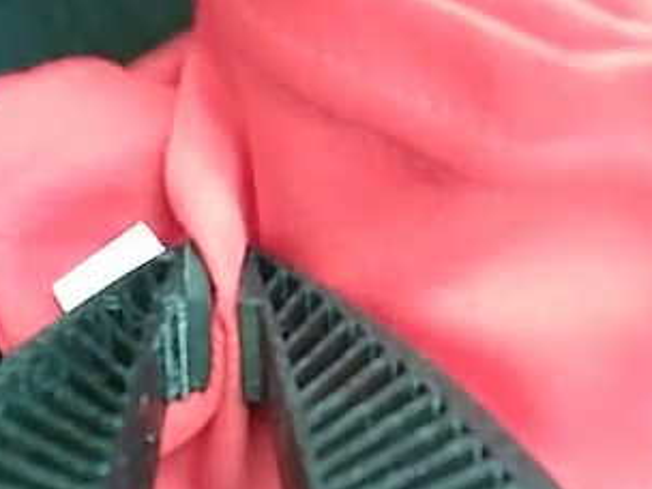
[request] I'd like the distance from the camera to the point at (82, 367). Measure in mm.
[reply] 106
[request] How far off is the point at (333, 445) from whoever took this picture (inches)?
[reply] 3.9
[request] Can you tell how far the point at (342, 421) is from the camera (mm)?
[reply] 101
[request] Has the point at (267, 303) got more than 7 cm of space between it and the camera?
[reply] yep
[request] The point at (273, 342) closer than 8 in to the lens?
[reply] yep
